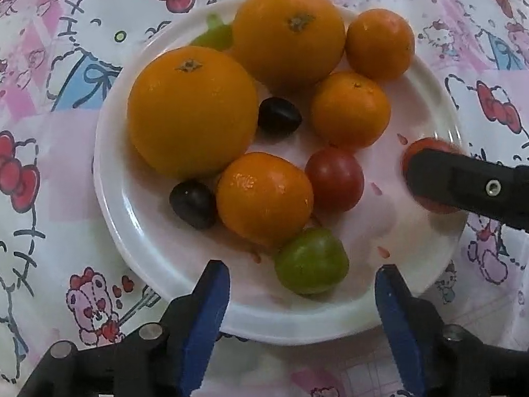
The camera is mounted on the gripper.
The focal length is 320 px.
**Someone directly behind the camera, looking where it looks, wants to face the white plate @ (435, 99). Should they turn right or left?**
right

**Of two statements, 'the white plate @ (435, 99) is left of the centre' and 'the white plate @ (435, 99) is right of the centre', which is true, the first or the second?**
the second

